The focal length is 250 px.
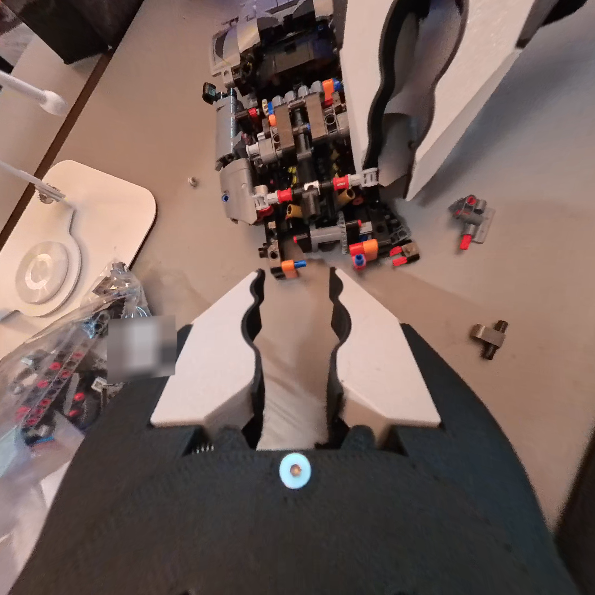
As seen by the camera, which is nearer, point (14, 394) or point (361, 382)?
point (361, 382)

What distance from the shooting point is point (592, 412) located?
13.1 cm

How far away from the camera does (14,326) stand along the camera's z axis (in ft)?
0.80

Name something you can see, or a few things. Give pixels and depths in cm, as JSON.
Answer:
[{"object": "half-built lego model", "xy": [306, 160], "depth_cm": 14.4}, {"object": "black pin", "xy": [487, 338], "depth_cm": 14.2}]

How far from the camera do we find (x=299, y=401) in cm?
16.9

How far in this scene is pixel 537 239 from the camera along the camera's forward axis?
0.15 metres

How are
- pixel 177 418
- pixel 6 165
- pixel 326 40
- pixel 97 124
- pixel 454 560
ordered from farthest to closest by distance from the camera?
pixel 97 124, pixel 6 165, pixel 326 40, pixel 177 418, pixel 454 560

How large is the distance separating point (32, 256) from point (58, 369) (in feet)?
0.45

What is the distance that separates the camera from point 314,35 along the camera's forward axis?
0.17 metres

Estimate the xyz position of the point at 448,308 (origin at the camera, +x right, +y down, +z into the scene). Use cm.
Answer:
(9.5, 0.7, 15.7)

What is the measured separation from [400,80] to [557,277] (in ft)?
0.48

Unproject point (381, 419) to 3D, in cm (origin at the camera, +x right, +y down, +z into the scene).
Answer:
(2.1, 3.0, 6.2)

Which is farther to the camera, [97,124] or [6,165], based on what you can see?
[97,124]

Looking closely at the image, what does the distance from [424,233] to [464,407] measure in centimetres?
13.4

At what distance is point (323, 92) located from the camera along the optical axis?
0.14m

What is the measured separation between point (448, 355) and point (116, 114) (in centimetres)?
39.1

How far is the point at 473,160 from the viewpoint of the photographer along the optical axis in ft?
0.56

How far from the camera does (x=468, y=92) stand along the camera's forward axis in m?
0.10
